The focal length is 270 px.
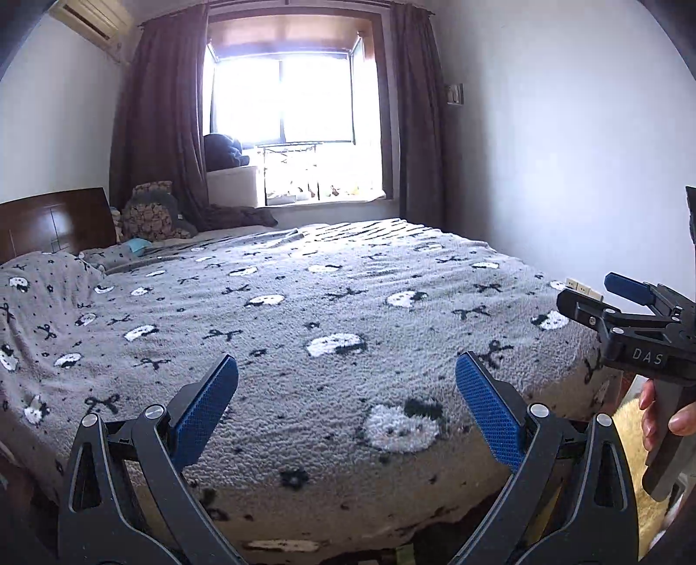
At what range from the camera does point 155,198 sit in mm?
1366

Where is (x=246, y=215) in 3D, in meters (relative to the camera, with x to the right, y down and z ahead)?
(-0.678, -0.427, 1.662)

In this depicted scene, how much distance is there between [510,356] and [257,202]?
6.005 feet

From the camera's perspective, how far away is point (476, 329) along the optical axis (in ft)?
1.383

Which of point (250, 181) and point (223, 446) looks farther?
point (250, 181)

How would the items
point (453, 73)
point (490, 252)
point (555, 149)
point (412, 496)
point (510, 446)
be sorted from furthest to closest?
1. point (453, 73)
2. point (555, 149)
3. point (490, 252)
4. point (412, 496)
5. point (510, 446)

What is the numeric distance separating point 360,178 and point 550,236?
1.770m

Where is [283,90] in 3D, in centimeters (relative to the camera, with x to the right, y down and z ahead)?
(-63.0, -184.4, 207.4)

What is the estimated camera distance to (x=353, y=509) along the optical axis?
0.650 feet

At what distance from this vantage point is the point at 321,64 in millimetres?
2066

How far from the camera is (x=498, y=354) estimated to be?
13.48 inches

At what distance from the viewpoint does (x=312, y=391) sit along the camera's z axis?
1.036 feet

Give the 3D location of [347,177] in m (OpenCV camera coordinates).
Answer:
(-0.009, -0.998, 2.498)

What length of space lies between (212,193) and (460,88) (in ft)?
6.636

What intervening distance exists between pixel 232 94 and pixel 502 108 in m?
2.336

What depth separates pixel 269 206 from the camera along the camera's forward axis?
1.767m

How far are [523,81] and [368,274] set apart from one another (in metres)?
1.604

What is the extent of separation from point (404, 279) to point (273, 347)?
1.235 ft

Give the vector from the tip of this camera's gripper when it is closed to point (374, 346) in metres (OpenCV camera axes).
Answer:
(0.040, 0.070, 0.280)

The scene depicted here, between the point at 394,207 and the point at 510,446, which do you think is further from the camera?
the point at 394,207

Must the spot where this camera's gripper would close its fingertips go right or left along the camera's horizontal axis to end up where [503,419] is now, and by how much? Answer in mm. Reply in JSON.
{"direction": "right", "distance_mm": 52}

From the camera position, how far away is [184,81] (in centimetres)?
117.7

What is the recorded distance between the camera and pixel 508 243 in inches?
60.53

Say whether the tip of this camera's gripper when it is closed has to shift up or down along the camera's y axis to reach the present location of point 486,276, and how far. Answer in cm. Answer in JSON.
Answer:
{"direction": "up", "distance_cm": 4.3}

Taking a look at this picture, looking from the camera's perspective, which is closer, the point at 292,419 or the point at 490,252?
the point at 292,419

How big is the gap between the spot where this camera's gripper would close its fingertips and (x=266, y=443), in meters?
0.196

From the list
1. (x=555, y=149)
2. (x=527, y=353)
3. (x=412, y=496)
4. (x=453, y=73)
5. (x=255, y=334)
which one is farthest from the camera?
(x=453, y=73)
